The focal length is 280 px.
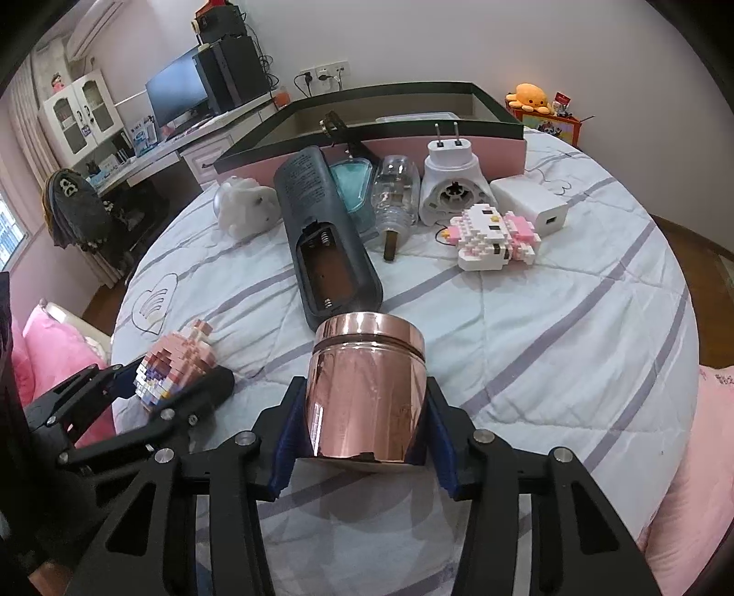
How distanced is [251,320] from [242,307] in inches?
0.60

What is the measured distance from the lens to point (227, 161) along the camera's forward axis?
8.77 inches

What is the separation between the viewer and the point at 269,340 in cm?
15.2

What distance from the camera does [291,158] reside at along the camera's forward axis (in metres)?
0.19

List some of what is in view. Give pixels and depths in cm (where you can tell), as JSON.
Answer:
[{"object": "white charger", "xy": [528, 204], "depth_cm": 15.4}, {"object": "rose-gold metal jar", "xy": [367, 390], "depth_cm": 9.2}, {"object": "clear bottle", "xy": [395, 197]}, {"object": "brick kitten", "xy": [496, 239], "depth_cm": 13.4}, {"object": "white plug adapter", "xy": [452, 184], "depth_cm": 17.3}]

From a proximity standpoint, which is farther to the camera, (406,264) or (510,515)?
(406,264)

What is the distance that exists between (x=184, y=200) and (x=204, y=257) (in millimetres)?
2352

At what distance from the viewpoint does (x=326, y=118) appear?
0.574ft

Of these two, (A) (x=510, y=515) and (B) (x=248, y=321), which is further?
(B) (x=248, y=321)

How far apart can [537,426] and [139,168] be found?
1754mm

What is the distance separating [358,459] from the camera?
3.21 inches

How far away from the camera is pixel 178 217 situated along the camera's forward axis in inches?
11.74

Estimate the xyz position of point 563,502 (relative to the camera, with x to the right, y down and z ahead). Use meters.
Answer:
(0.051, 0.048, 0.046)

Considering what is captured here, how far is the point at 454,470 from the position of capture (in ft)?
0.22

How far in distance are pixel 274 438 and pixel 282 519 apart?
52mm

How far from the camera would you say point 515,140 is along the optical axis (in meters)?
0.17

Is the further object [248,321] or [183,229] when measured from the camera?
[183,229]

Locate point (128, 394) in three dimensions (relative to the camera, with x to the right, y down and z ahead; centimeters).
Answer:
(-14.6, 5.0, 12.7)
